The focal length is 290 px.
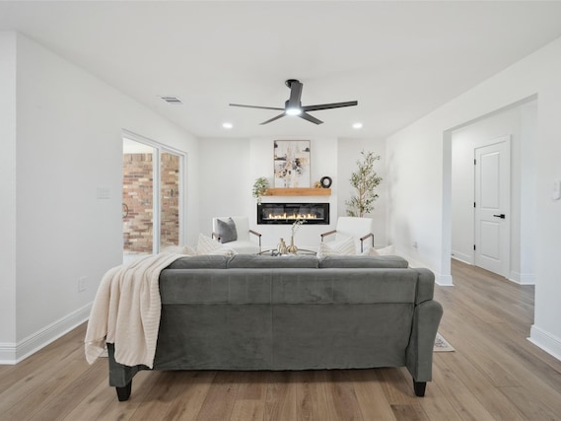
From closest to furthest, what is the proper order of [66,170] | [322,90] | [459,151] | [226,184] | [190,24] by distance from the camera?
[190,24]
[66,170]
[322,90]
[459,151]
[226,184]

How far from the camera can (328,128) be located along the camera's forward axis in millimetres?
5391

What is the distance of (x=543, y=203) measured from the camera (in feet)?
7.69

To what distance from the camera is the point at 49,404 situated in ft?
5.97

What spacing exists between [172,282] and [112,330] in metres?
0.41

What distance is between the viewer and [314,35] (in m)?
2.27

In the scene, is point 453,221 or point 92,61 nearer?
point 92,61

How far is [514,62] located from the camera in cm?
260

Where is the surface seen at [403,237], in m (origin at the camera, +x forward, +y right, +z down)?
(5.41, 2.37, 0.51)

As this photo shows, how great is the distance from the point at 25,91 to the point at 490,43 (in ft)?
12.5

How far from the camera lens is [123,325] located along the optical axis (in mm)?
1722

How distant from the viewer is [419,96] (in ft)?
11.7

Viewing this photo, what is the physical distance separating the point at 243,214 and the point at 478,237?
4608 mm

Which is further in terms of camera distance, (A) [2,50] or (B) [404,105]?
(B) [404,105]

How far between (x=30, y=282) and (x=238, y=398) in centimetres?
198

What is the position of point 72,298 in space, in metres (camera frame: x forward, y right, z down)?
(2.87, -1.99, 0.85)

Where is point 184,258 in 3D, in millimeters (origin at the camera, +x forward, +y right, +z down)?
(1935, -627, 319)

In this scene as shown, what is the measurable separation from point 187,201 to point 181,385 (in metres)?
4.34

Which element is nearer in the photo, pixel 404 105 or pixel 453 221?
pixel 404 105

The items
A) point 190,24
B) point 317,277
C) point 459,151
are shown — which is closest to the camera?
point 317,277

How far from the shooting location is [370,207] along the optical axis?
20.3 feet

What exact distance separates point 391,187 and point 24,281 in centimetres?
580

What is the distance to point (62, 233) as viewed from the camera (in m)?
2.74
